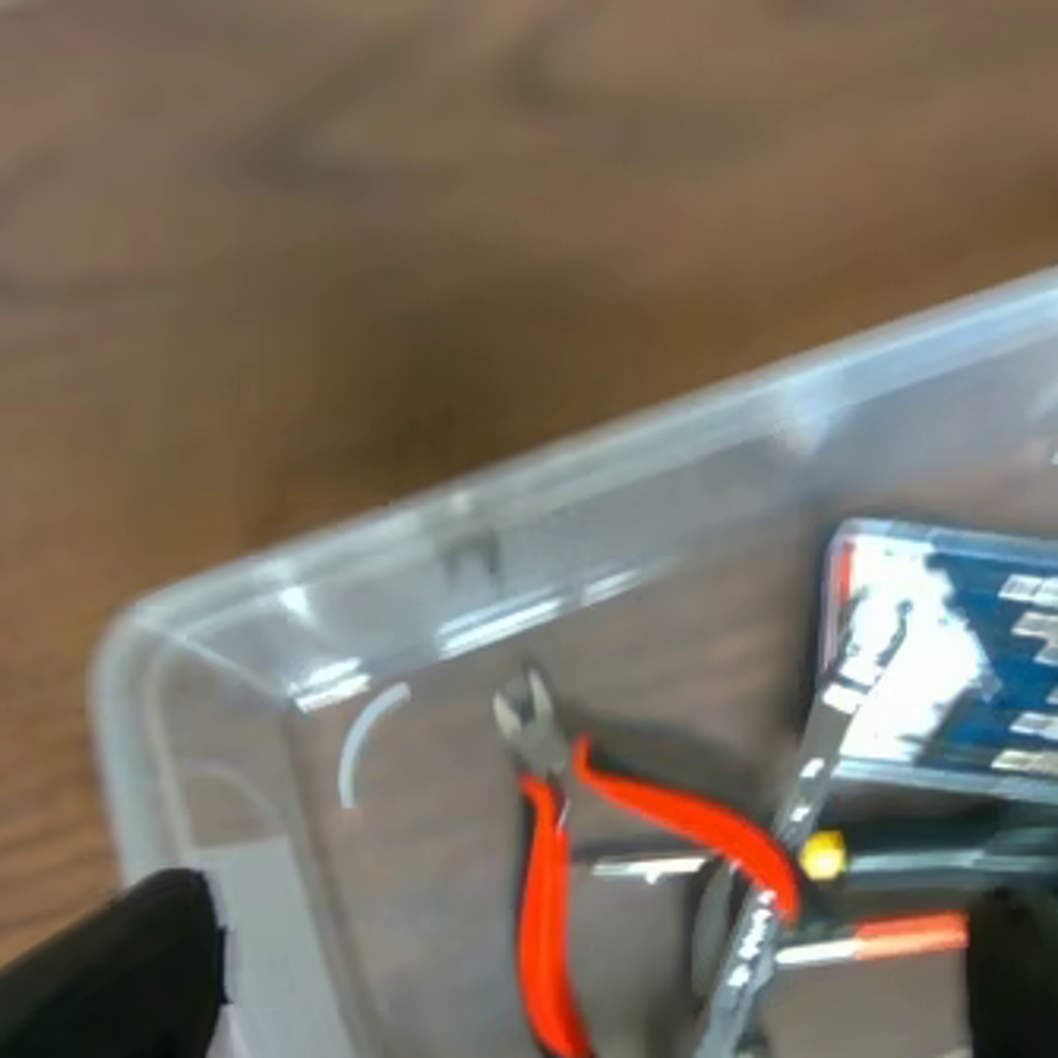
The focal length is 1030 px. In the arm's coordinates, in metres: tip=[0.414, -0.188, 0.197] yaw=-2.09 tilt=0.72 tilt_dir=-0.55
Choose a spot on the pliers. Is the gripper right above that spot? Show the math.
Pliers: pixel (560, 759)
Spot straight below the gripper: (571, 879)
Gap right in the image: about -0.004 m
Gap up in the image: about 0.033 m
Image right, in the arm's axes = (cos(yaw), sin(yaw)) = (cos(-2.09), sin(-2.09)) = (-0.496, -0.868)
Image up, in the arm's axes = (-sin(yaw), cos(yaw)) = (0.868, -0.496)
Move = gap right * image right + gap up * image up = -0.004 * (-0.496, -0.868) + 0.033 * (0.868, -0.496) = (0.031, -0.013) m
Target = tip + move = (0.414, -0.188) + (0.031, -0.013) = (0.445, -0.201) m
Distance to move = sqrt(0.031^2 + (-0.013)^2) = 0.034 m
Lined up (within 0.02 m)? 0.034 >= 0.02, so no
